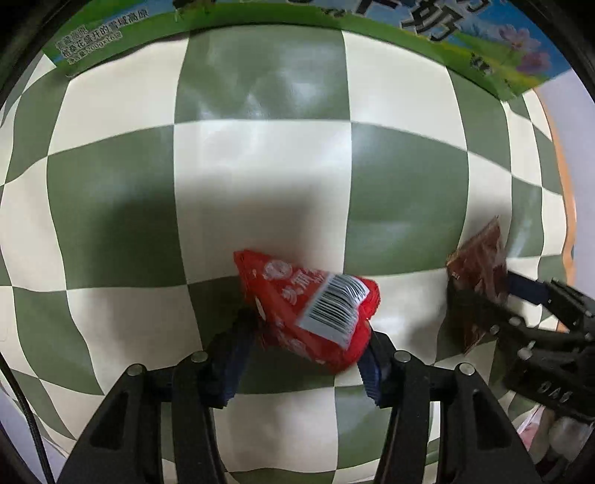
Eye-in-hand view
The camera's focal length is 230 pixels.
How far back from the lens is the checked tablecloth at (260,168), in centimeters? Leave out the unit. 9.3
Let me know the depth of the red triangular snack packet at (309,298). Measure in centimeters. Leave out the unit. 8.4
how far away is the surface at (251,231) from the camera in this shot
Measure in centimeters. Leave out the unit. 10.2
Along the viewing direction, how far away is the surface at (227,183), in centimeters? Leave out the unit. 9.3
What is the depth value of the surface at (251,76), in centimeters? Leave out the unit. 7.9
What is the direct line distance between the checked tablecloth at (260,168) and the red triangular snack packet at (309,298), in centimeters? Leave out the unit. 5.8
